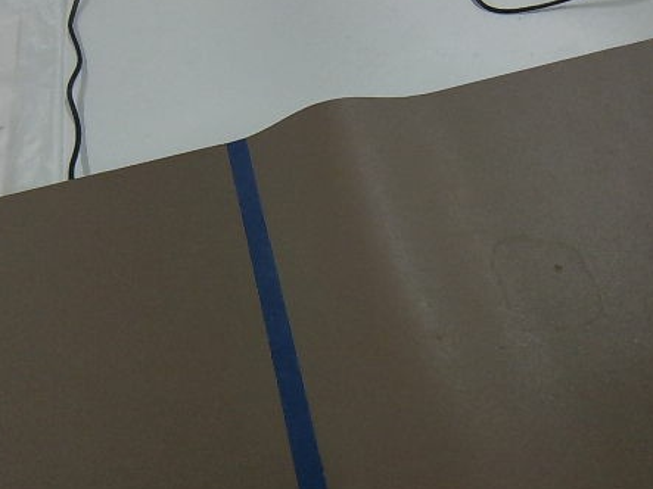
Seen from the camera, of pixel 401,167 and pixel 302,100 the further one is pixel 302,100.
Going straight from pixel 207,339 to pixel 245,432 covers 4 cm.
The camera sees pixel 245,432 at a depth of 26 cm.
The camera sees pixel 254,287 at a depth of 30 cm.
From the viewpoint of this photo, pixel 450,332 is 28 cm away.
